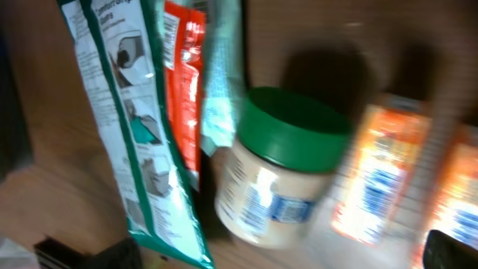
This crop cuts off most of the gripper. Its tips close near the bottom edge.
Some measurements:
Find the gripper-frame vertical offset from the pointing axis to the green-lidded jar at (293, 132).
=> Move the gripper 2.5 cm up.
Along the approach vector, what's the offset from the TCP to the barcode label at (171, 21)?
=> Still 11.9 cm.
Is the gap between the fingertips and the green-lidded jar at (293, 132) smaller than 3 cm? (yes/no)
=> no
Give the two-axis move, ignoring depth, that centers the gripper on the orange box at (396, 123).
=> Translate 5.4 cm right and 3.2 cm up.
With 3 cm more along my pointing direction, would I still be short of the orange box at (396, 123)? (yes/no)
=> yes
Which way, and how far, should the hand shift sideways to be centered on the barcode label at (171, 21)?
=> Something like 6.5 cm left.
